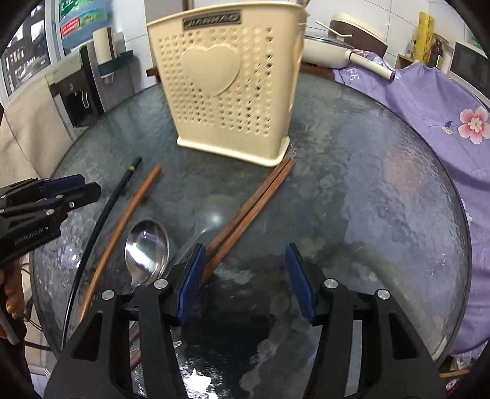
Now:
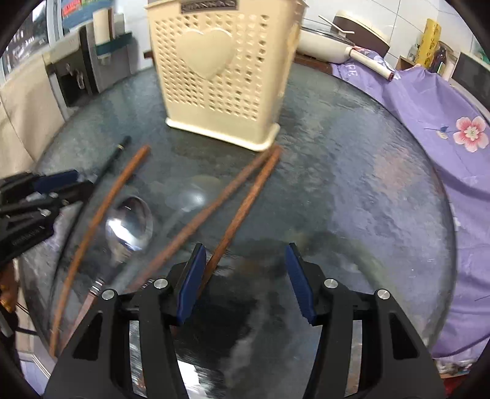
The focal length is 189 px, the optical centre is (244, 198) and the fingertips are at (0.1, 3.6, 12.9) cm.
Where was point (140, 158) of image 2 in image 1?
[152, 179]
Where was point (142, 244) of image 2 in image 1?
[159, 267]
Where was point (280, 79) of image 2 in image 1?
[288, 92]
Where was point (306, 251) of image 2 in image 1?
[323, 263]
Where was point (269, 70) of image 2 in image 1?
[277, 84]
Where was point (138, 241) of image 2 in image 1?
[155, 264]
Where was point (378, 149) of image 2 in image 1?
[386, 153]
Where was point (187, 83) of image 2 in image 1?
[195, 101]
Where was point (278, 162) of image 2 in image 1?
[291, 175]
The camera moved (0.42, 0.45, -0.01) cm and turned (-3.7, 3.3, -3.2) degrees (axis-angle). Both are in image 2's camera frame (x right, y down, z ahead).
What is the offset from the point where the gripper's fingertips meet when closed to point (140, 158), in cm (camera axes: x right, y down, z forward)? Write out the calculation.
In image 1: (152, 179)
Lens distortion: too large to triangulate
Depth ≈ 17.3 cm
Right of the camera ≈ -10.9 cm
Down from the camera ≈ -4.2 cm
From the fingertips = (right, down, depth) - fingertips = (-10.9, -4.2, 17.3) - (0.1, 3.6, 12.9) = (-11.0, -7.8, 4.4) cm
Would closing now pinch that exact spot? no
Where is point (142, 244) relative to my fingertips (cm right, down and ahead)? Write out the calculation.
In image 1: (159, 267)
Lens distortion: too large to triangulate
Depth ≈ 11.5 cm
Right of the camera ≈ -7.1 cm
Down from the camera ≈ 3.2 cm
From the fingertips = (right, down, depth) - fingertips = (-7.1, 3.2, 11.5) - (0.1, 3.6, 12.9) = (-7.2, -0.4, -1.4) cm
Would closing now pinch that exact spot? no
